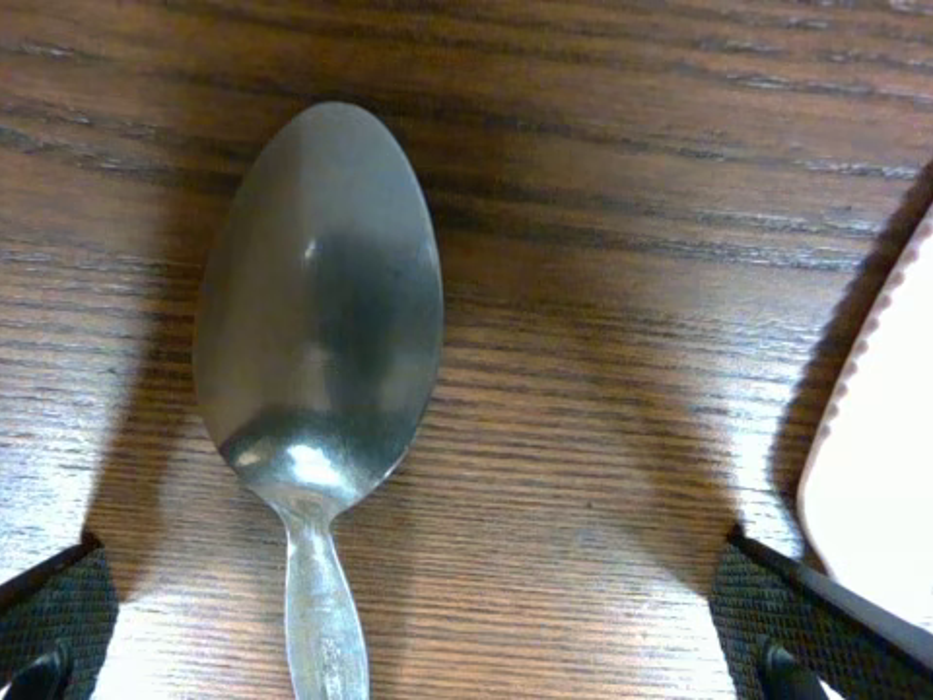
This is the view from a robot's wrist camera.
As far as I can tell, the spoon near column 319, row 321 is 2.6 inches from the camera.
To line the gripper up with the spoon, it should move 0.4 inches left and 1.8 inches up.
